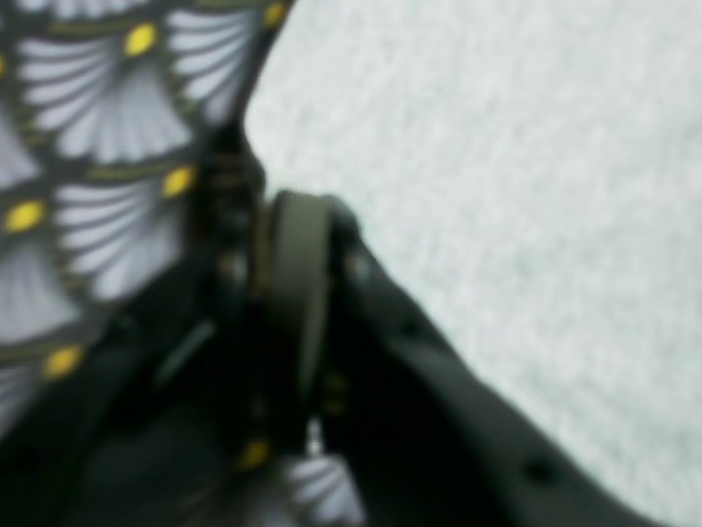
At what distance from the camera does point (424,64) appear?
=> roughly 0.131 metres
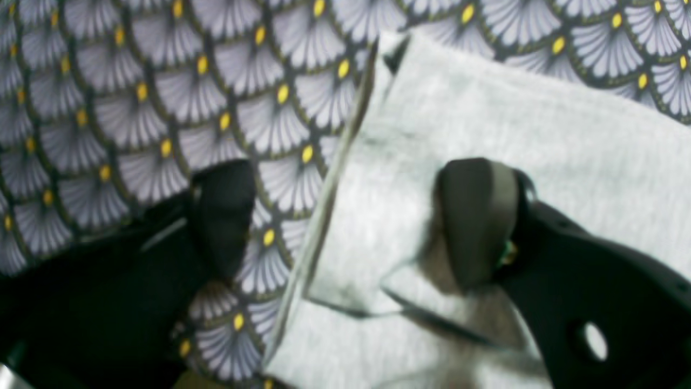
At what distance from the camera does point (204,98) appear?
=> roughly 0.124 metres
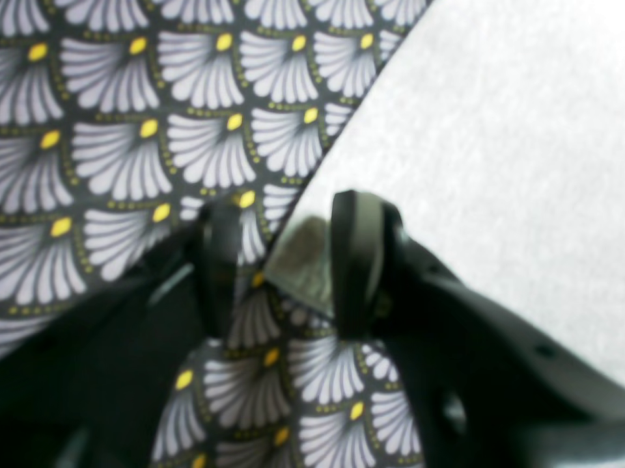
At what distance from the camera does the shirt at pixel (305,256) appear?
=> roughly 0.124 metres
